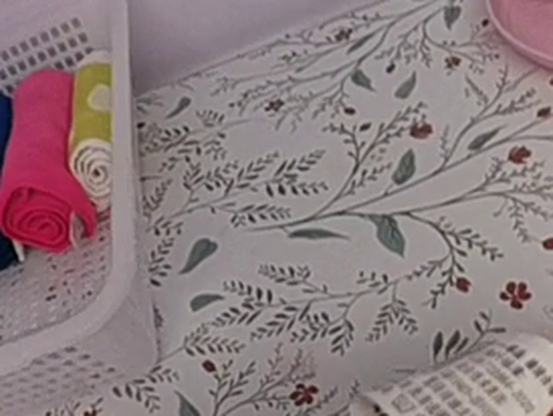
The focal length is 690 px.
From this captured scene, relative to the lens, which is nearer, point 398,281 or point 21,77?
point 398,281

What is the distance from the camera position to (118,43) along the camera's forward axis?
0.473 m

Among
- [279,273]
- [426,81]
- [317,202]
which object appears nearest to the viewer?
[279,273]

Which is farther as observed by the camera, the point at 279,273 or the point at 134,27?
the point at 134,27

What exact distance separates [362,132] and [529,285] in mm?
176

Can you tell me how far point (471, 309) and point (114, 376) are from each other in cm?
20.6

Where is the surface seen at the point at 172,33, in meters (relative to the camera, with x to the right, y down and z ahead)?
(-0.096, -0.153, 0.603)

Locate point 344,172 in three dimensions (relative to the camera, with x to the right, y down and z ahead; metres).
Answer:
(0.046, -0.024, 0.464)

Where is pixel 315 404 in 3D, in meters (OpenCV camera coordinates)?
(0.018, 0.106, 0.362)

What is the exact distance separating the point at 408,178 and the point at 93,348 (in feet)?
0.732

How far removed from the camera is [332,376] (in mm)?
370

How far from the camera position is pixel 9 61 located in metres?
0.567

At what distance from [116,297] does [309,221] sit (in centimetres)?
16.6

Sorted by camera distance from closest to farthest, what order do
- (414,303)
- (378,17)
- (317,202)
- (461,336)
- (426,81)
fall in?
(461,336)
(414,303)
(317,202)
(426,81)
(378,17)

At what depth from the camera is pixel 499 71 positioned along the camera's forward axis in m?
0.475

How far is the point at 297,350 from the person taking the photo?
0.388 m

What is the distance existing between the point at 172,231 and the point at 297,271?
108 millimetres

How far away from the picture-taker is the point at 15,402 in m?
0.388

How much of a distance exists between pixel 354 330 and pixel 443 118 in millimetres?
170

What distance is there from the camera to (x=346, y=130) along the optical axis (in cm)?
49.2

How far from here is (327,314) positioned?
398 mm

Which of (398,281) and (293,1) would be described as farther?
(293,1)

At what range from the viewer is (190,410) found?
15.22 inches
